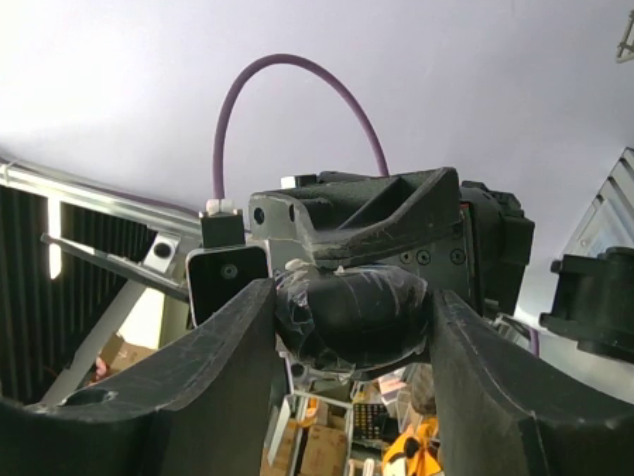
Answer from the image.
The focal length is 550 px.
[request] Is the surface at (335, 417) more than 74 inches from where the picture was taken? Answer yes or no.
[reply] yes
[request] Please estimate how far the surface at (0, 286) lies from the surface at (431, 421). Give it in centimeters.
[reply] 258.3 centimeters
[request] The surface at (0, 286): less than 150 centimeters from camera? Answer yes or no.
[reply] no
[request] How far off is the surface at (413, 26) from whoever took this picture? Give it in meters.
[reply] 0.646 meters
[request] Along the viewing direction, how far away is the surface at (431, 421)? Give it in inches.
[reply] 108.8 inches
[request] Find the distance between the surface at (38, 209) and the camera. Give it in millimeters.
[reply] 3645 millimeters
